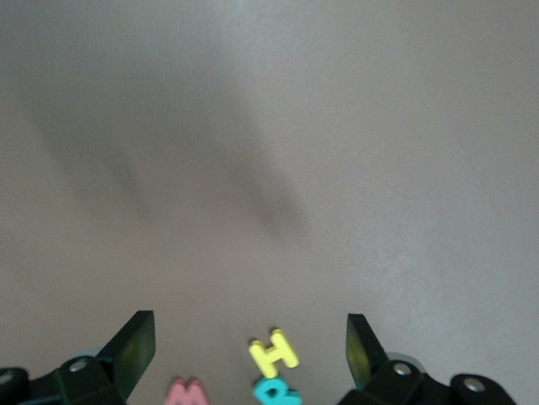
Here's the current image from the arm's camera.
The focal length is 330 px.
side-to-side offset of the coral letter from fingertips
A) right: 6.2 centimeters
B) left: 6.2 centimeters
B
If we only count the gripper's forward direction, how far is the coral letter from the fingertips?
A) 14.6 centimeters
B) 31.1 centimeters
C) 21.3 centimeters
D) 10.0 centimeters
D
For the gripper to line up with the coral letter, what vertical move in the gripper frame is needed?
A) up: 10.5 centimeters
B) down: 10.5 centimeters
B
